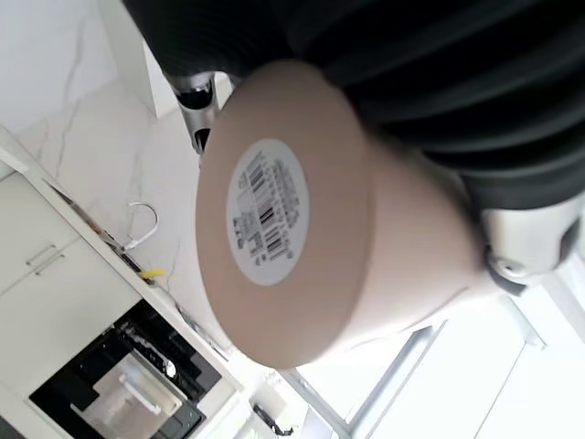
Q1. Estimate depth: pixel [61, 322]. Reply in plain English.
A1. Measured from the camera, pixel [61, 322] is 1.232 m away.

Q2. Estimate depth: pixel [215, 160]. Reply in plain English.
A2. Measured from the camera, pixel [215, 160] is 0.099 m away.

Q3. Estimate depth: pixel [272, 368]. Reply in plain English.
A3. Measured from the camera, pixel [272, 368] is 0.082 m away.

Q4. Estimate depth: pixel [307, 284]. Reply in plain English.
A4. Measured from the camera, pixel [307, 284] is 0.072 m away.

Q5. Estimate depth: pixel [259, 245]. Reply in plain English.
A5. Measured from the camera, pixel [259, 245] is 0.084 m away.

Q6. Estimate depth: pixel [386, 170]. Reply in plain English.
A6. Measured from the camera, pixel [386, 170] is 0.061 m away.

